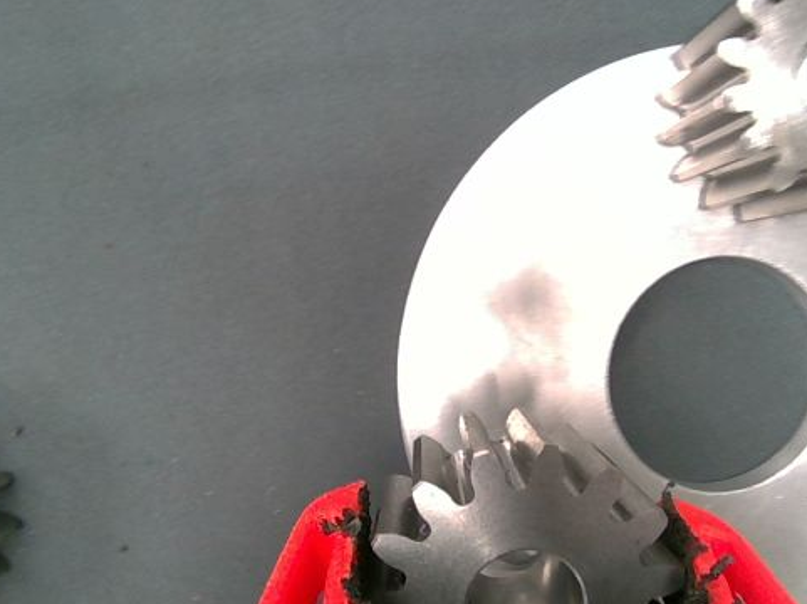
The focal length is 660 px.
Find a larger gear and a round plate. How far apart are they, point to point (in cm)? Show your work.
Larger gear: at (522, 541), depth: about 8.3 cm
Round plate: at (569, 218), depth: about 14.2 cm
Gap in the image plane: about 5.6 cm
Depth gap = 14.2 - 8.3 = 5.9 cm
Straight-line distance = sqrt(gap in the image plane^2 + depth gap^2) = sqrt(5.6^2 + 5.9^2) = 8.1 cm
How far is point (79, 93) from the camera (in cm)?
13.9
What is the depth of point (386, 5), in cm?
14.2
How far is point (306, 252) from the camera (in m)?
0.144
